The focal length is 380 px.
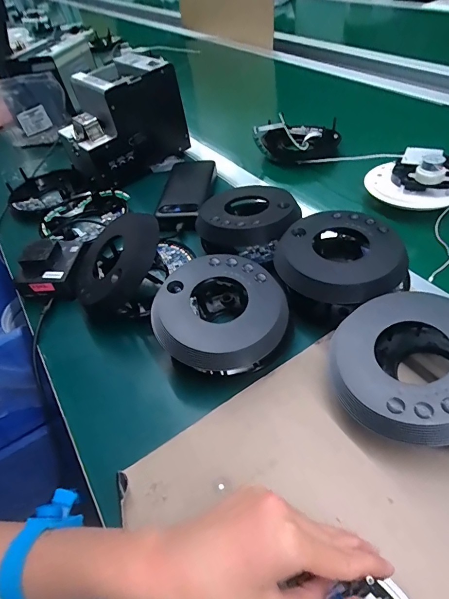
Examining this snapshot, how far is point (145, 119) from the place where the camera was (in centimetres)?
58.4

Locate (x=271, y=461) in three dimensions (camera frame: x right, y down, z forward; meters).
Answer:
(0.039, 0.133, 0.308)

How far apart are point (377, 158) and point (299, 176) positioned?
0.454 feet

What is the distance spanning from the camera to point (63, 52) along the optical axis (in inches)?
27.01

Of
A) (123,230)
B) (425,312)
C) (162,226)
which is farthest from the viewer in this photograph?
(162,226)

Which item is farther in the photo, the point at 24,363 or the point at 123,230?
the point at 24,363

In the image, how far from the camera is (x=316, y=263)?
358 millimetres

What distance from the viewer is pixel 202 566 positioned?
0.201 meters

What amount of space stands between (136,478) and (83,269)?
245 mm

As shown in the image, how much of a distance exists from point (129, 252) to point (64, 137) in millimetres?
338

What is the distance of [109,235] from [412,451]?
1.221 ft

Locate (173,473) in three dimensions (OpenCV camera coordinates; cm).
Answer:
(-4.2, 14.3, 30.9)

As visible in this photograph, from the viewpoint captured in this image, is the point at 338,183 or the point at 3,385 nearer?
the point at 338,183

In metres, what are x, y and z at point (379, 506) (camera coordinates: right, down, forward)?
(0.113, 0.151, 0.274)

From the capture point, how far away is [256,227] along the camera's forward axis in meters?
0.426

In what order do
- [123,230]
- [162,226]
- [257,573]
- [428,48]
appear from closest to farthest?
[257,573]
[123,230]
[162,226]
[428,48]

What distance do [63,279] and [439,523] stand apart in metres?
0.428

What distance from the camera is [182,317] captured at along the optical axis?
350 millimetres

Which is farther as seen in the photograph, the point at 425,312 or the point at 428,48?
the point at 428,48

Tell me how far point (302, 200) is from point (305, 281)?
1.102 ft

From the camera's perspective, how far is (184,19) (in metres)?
1.300

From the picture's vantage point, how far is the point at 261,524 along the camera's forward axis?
0.211m

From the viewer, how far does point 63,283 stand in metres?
0.445
